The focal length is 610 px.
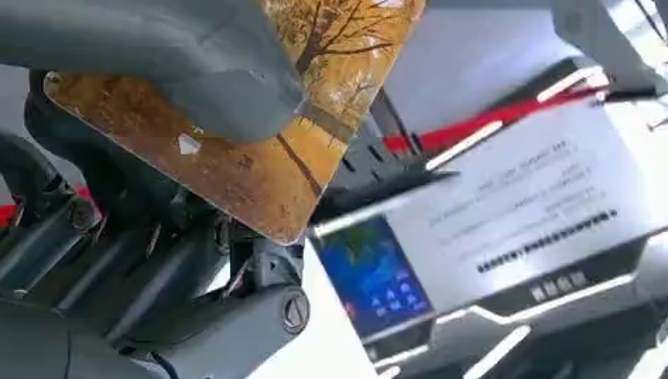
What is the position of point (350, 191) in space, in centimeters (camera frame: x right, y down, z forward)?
(2.9, 0.4, 123.1)

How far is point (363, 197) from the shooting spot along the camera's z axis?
1.235 metres

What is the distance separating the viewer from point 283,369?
3426 mm

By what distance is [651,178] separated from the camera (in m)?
6.773

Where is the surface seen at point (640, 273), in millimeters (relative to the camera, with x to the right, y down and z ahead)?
(3224, 895, 6910)

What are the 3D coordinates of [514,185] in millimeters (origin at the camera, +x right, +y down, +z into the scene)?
(2082, -43, 7462)

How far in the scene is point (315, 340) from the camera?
12.083 ft

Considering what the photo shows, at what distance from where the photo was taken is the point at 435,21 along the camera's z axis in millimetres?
3687

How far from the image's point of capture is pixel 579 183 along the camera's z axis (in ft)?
23.358

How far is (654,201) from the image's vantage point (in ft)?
22.310

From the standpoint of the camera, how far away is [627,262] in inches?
274.98

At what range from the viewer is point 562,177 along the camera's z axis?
283.36 inches
